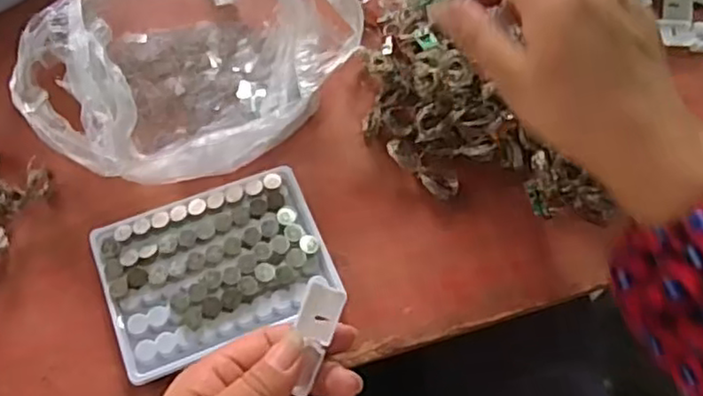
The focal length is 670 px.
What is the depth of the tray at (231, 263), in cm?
39.5
